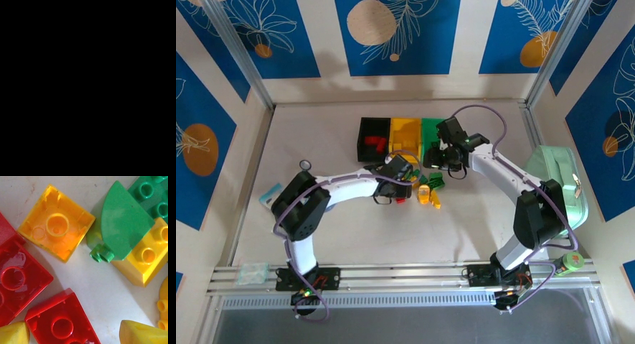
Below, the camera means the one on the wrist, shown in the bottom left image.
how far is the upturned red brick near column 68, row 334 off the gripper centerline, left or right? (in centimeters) 0.4 centimetres to the left, approximately.
